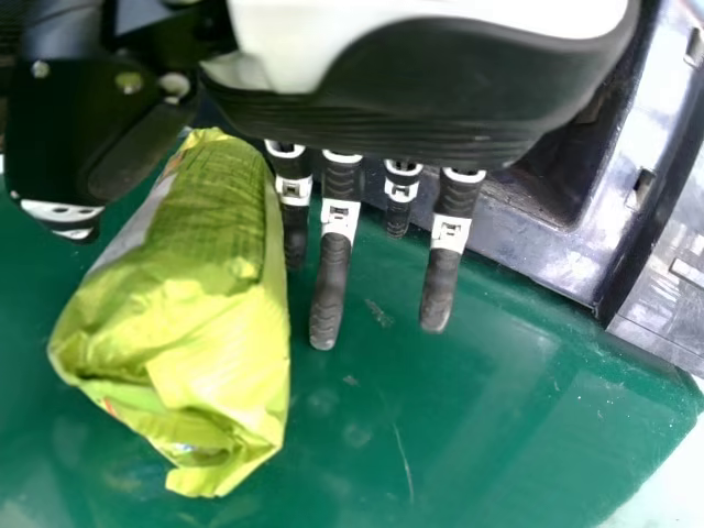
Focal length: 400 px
* **pixel (659, 143) range from camera (centimetres):** 19.2
* **pixel (430, 189) camera depth (centimetres):** 25.1
* **pixel (668, 26) camera distance (centimetres):** 17.1
* **depth to pixel (564, 305) (centimetres):** 22.6
* **3D dist pixel (430, 189) to pixel (564, 305) (centimetres):** 11.1
* **3D dist pixel (659, 143) to pixel (678, 136) (centimetres):** 1.3
* **larger camera distance pixel (507, 348) or pixel (563, 305):** pixel (563, 305)
